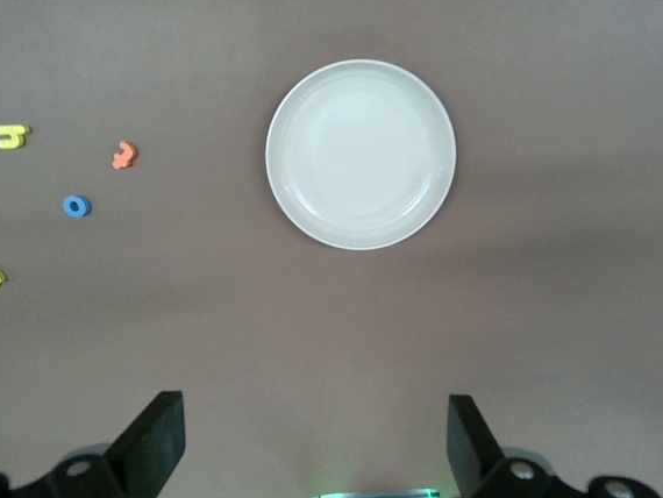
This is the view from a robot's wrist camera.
**Depth reading at the spot at (275,490)? (in centimeters) Roughly is fine.**
66 cm

**Depth reading at the spot at (521,248)? (in centimeters) Roughly is fine.**
52 cm

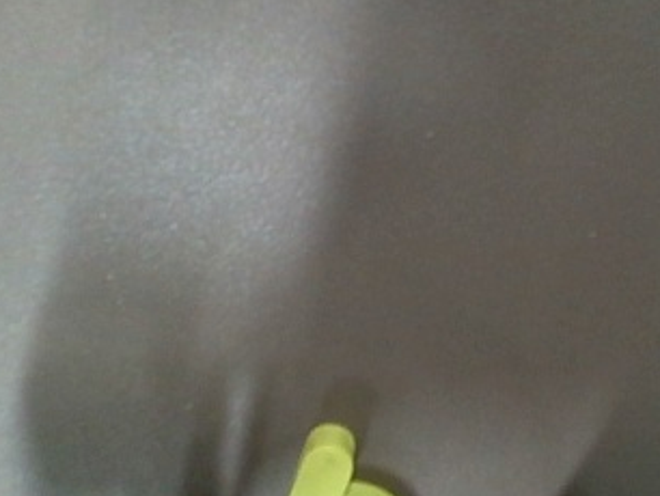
**Depth reading at the spot at (400,98)? (in centimeters) Roughly is fine.**
13 cm

**Depth reading at the spot at (223,274)? (in centimeters) Roughly is fine.**
14 cm

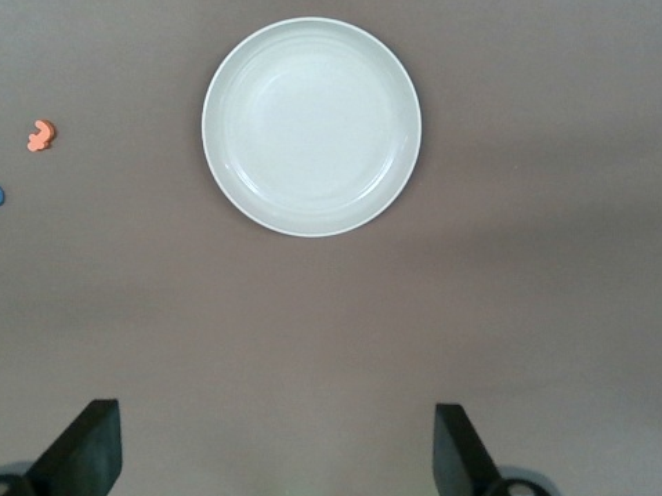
**Depth reading at the spot at (600,210)? (in centimeters) Roughly is fine.**
53 cm

**Depth reading at the spot at (413,93)? (in centimeters) Roughly is fine.**
47 cm

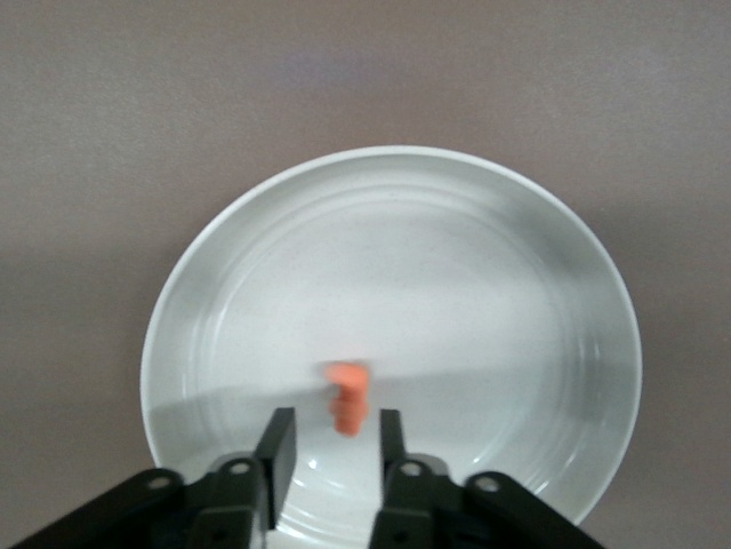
**Depth reading at the spot at (507,215)? (in centimeters) Roughly is fine.**
17 cm

**Depth reading at the spot at (47,180)? (in centimeters) Roughly is fine.**
17 cm

